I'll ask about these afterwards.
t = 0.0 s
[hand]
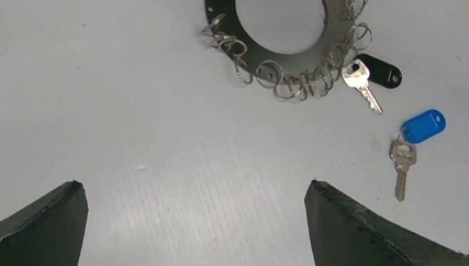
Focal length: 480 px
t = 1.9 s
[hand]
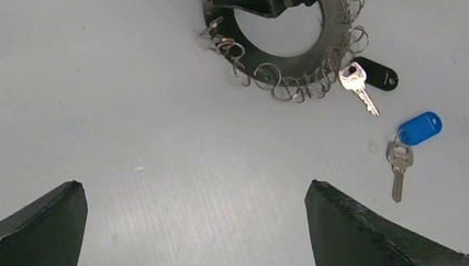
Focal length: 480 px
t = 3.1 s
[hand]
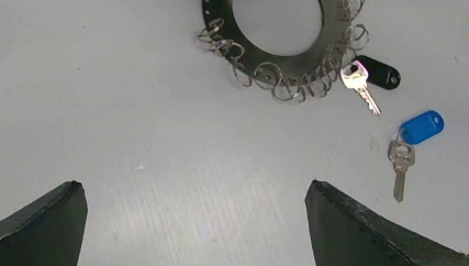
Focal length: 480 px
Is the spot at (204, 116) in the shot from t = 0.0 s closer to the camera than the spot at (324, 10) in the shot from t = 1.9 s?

yep

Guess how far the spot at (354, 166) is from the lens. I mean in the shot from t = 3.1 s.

about 41.2 centimetres

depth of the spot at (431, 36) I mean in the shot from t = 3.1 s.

about 46.4 centimetres

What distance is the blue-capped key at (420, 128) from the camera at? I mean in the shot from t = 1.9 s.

about 43.4 centimetres

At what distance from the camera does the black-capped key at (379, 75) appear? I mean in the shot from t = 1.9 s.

about 43.9 centimetres

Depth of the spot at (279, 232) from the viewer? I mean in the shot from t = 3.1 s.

about 38.1 centimetres

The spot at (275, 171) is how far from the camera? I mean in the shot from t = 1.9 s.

about 39.3 centimetres

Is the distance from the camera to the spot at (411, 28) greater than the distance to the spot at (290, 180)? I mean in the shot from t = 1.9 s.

yep

